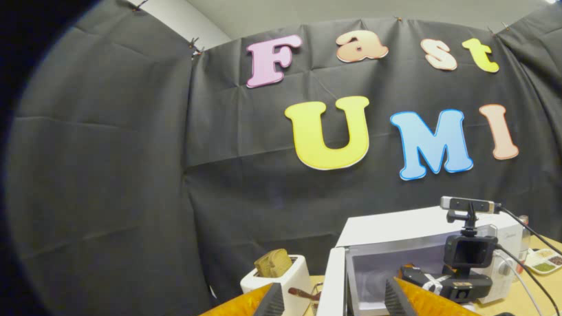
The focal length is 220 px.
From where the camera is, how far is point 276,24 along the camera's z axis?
2.214 m

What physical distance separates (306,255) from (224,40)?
2678 millimetres

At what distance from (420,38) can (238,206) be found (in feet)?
4.581

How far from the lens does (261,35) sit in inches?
47.25

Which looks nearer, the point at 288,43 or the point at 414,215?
the point at 414,215

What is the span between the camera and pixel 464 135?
2.379 feet

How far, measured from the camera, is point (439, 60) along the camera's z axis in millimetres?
848

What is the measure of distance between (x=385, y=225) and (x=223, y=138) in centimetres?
76.8

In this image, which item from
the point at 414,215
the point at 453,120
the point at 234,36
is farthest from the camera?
the point at 234,36

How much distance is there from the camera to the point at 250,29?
232.0 cm

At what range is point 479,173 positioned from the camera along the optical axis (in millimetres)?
663

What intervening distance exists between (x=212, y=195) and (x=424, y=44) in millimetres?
1406

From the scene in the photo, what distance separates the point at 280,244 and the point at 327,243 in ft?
0.618

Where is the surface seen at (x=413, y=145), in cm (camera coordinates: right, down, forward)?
(53.9, -7.3, 79.2)

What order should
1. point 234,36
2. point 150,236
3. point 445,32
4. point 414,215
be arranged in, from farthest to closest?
point 234,36
point 445,32
point 150,236
point 414,215

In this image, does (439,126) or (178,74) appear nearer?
(439,126)

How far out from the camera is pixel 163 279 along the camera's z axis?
2.072 ft

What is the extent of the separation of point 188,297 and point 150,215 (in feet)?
1.330

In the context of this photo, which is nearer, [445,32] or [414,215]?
[414,215]

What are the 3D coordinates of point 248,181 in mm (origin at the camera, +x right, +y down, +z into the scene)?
(-134, 105, 890)

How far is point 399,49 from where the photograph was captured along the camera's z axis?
92.5 centimetres

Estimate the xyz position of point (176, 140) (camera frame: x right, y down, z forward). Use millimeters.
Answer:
(-472, -102, 909)

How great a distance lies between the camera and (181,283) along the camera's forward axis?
2.265 ft
